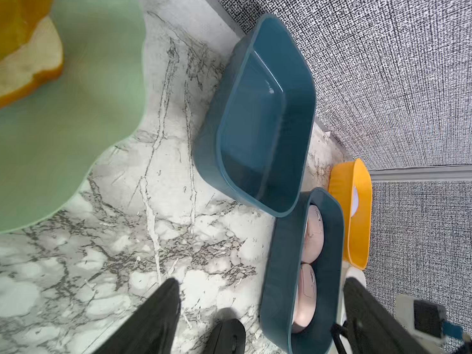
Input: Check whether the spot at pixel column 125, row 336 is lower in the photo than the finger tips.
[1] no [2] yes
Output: [2]
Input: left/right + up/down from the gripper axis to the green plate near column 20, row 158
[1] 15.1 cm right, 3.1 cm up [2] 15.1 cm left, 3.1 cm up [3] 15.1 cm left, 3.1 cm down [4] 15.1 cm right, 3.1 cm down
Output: [2]
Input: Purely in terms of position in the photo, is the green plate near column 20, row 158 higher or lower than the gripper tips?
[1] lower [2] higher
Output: [2]
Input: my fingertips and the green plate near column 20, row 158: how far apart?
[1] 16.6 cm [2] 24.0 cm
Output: [1]
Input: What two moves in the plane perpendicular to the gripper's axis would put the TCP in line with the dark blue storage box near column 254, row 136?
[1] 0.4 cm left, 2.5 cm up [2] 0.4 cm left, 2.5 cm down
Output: [2]
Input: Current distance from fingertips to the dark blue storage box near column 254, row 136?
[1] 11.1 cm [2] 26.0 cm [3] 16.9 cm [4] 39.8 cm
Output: [2]
